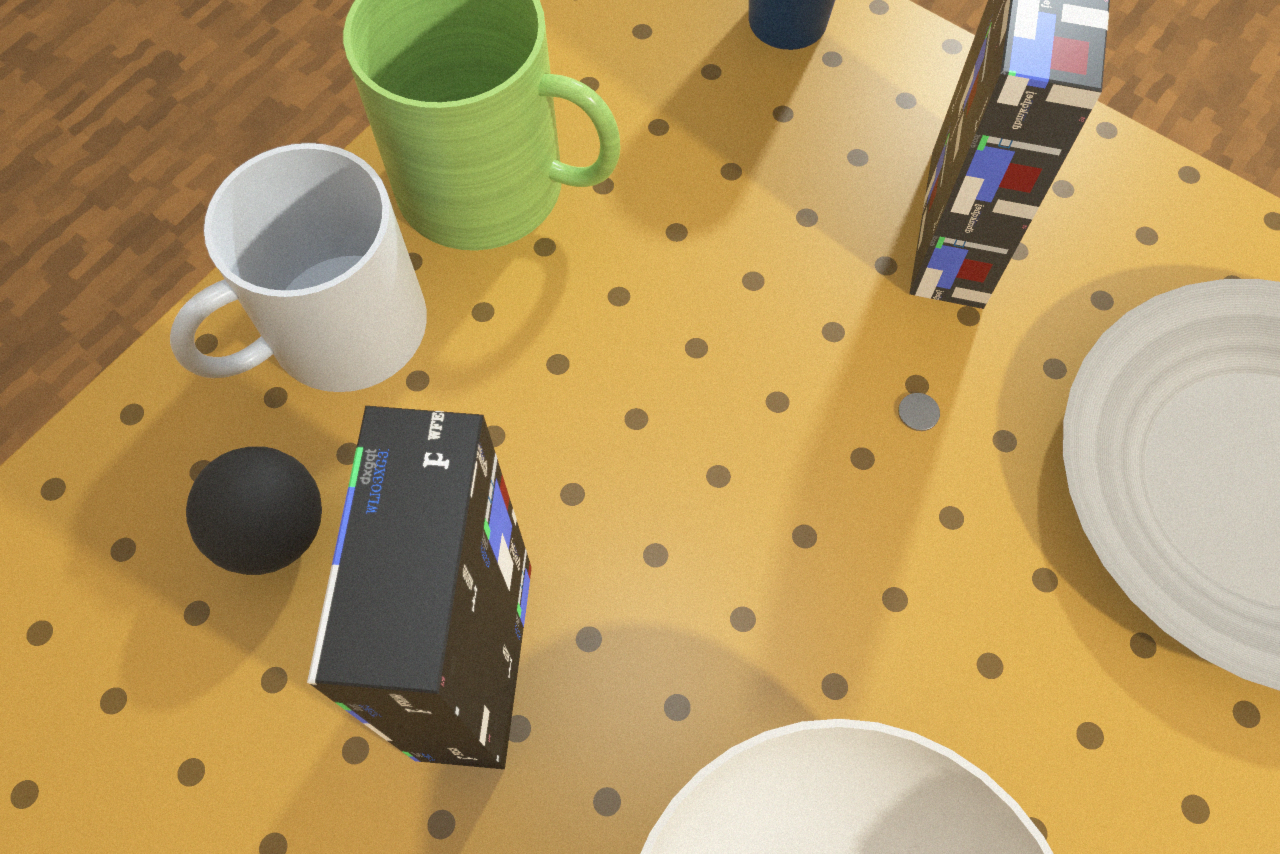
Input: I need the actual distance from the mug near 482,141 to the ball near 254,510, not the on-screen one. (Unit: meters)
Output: approximately 0.192 m
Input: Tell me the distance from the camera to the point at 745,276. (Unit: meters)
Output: approximately 0.574 m
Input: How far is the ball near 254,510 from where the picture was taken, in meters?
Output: approximately 0.465 m
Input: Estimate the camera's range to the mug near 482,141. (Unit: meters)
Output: approximately 0.505 m
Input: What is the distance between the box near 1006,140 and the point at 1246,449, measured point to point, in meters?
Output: approximately 0.203 m
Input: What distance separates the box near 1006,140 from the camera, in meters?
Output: approximately 0.453 m
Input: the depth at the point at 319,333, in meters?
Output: approximately 0.495 m
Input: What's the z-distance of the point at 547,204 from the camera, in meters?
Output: approximately 0.582 m
